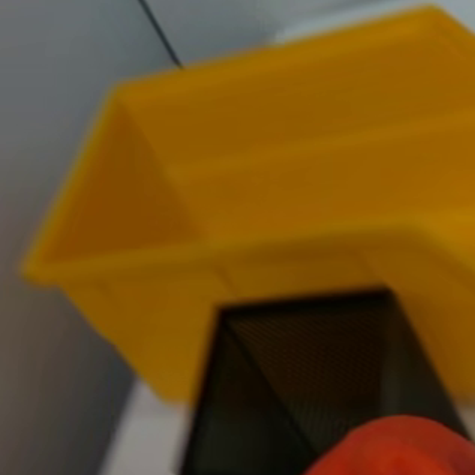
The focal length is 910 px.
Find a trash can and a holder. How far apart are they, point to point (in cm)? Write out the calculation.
Trash can: at (309, 206), depth ≈ 50.8 cm
Holder: at (318, 375), depth ≈ 35.9 cm
Offset in the image plane ≈ 5.7 cm
Depth offset = 50.8 − 35.9 = 14.9 cm
Distance = √(offset in the image plane² + depth offset²) = √(5.7² + 14.9²) = 16.0 cm
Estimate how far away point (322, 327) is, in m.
0.342
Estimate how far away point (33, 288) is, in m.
0.531
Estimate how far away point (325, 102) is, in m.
0.464
